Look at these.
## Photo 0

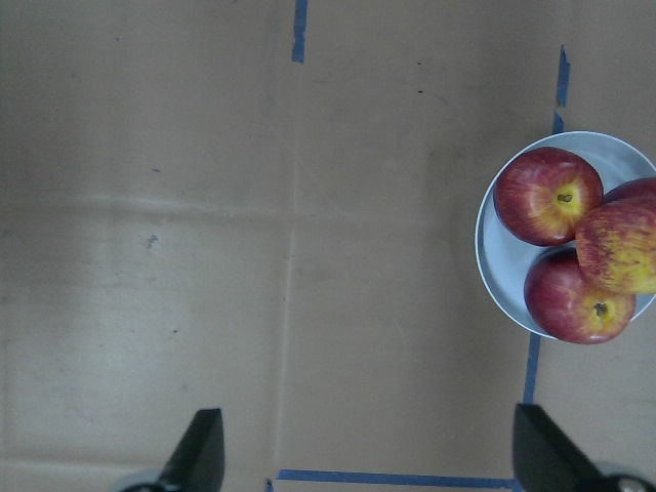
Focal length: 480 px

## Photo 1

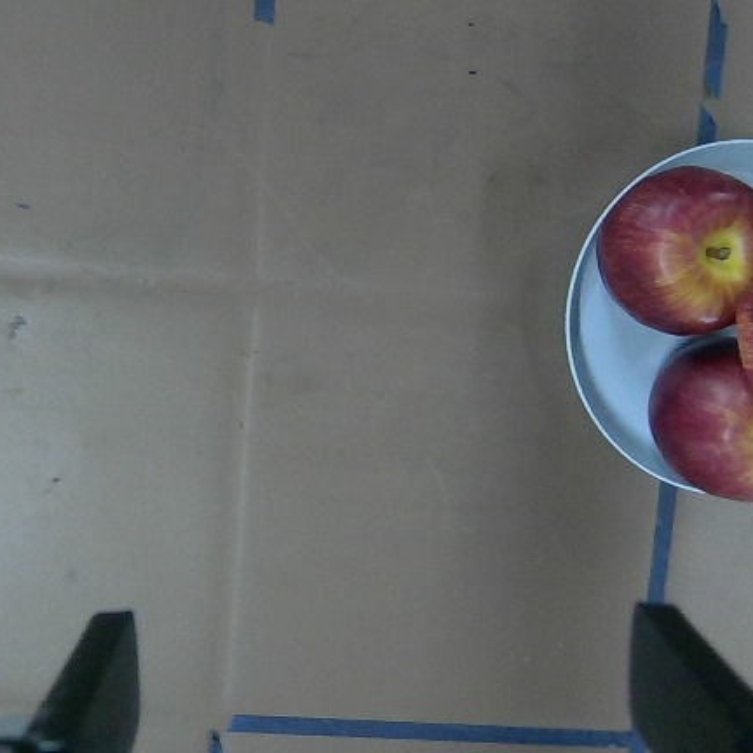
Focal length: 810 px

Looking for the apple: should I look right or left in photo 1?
Right.

